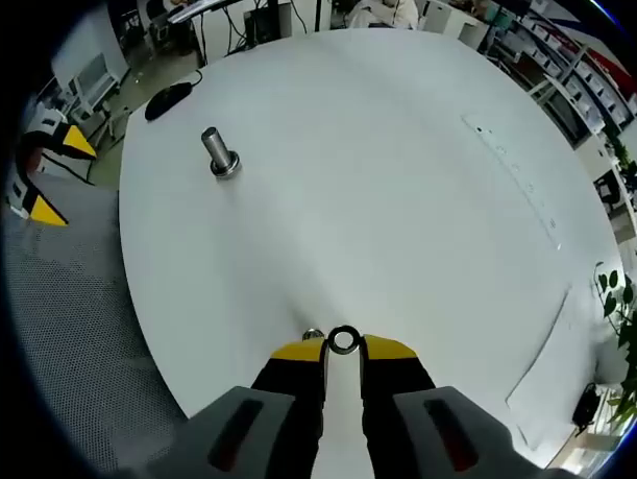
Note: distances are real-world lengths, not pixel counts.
The distance from the spot at pixel <170, 283> to the spot at pixel <415, 76> is 0.54 metres.
The image puts the spot at pixel <170, 283> at a depth of 0.20 metres.
Straight-line distance, the spot at pixel <317, 171> to the spot at pixel <255, 157>: 0.08 metres.
From the viewpoint, the spot at pixel <415, 76> is farther than the spot at pixel <255, 157> by approximately 0.07 metres.
The spot at pixel <302, 238> is at a depth of 0.22 metres.
Measured from the camera, the farther of the spot at pixel <432, 321> and the spot at pixel <317, 171> is the spot at pixel <317, 171>.
The camera sees the spot at pixel <494, 389> at a depth of 0.16 metres.
